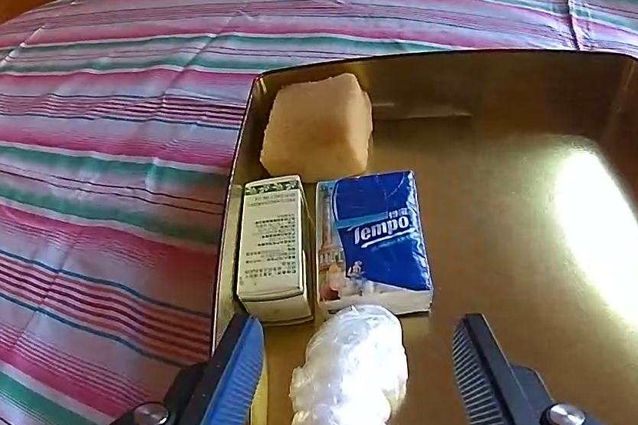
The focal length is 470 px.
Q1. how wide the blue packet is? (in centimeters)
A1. 5.1 cm

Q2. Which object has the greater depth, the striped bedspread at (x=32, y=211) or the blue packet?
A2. The striped bedspread

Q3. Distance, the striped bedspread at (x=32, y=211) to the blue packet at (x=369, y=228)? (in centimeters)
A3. 25.2 cm

